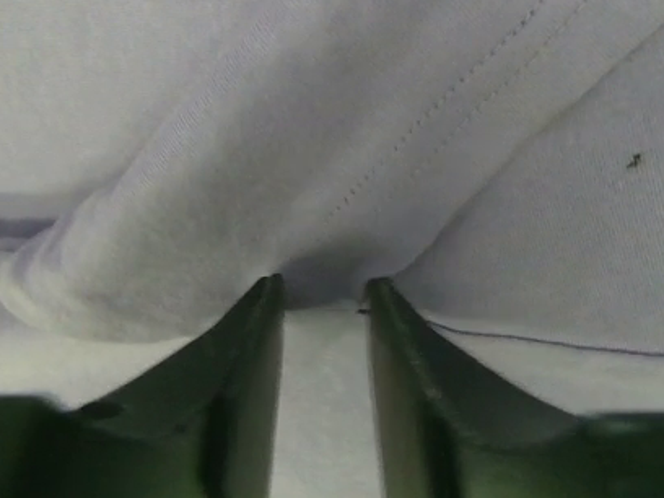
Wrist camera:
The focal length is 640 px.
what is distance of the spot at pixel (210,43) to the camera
About 135 mm

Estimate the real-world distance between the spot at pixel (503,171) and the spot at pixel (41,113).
About 110 mm

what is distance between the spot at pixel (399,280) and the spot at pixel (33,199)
About 99 mm

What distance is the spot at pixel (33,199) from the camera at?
About 169 mm

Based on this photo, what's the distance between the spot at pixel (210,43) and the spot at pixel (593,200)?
About 88 mm

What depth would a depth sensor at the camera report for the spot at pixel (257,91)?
About 128 mm

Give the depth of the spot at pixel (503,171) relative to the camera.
About 133 mm

